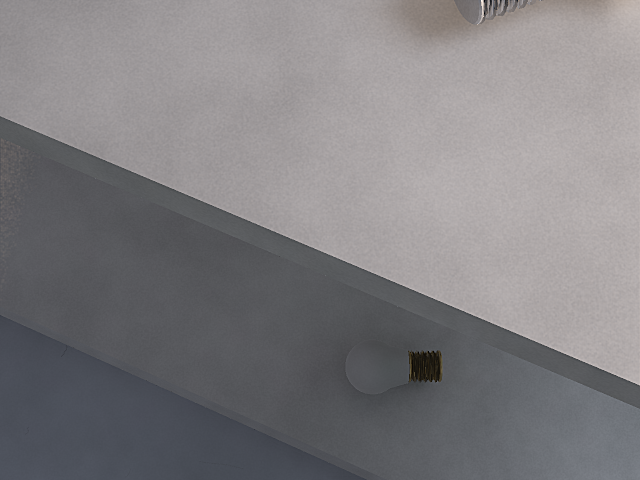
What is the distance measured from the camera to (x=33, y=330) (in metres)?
0.53

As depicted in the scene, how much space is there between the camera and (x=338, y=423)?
50.2cm

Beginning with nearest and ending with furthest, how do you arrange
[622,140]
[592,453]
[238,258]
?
[622,140] < [592,453] < [238,258]

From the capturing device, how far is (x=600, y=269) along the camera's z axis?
307 mm

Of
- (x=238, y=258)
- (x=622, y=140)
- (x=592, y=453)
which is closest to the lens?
(x=622, y=140)

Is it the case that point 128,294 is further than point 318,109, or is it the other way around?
point 128,294

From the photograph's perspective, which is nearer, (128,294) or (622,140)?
(622,140)

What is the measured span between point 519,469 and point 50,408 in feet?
0.67

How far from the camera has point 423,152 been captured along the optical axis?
0.32m

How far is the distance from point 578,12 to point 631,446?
230mm

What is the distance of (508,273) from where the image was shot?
0.31m

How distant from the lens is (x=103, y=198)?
54.2 cm

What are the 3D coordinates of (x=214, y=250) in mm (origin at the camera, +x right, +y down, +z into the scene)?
(-47, 5, 533)

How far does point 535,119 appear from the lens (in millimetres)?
325

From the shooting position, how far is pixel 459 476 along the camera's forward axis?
49.4cm

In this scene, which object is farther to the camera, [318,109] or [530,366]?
[530,366]

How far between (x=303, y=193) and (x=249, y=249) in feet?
0.73

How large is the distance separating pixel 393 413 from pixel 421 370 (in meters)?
0.02

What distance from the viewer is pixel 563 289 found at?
0.30 m

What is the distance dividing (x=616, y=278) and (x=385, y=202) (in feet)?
0.21

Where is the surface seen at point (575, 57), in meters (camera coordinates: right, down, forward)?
(0.072, -0.051, 0.333)

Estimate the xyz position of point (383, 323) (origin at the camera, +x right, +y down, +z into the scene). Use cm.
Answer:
(2.8, 3.7, 52.1)

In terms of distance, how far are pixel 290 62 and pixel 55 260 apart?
0.23 m
